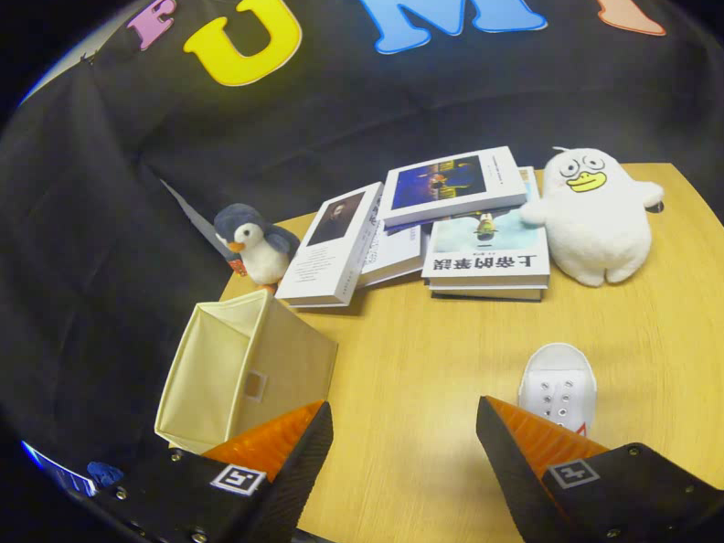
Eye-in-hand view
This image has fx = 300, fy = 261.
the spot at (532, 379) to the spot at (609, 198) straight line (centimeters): 25.1
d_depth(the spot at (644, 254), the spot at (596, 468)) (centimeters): 19.9
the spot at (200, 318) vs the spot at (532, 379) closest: spot at (532, 379)
